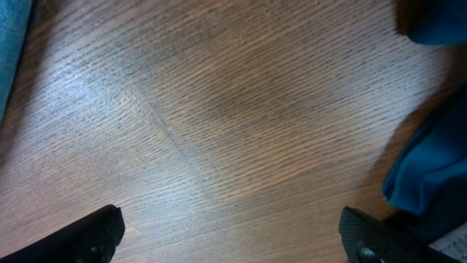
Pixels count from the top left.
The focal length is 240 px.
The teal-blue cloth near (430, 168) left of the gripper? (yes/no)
no
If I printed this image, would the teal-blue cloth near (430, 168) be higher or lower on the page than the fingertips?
In the image, the teal-blue cloth near (430, 168) appears higher than the fingertips.
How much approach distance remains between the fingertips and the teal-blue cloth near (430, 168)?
It's 44 mm.
